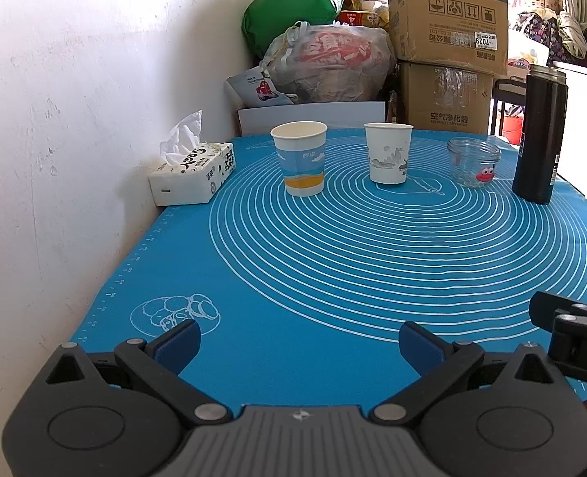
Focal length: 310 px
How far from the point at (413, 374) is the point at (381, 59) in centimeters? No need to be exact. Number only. 78
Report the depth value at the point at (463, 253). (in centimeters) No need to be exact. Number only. 26
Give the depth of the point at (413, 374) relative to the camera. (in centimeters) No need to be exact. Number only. 17
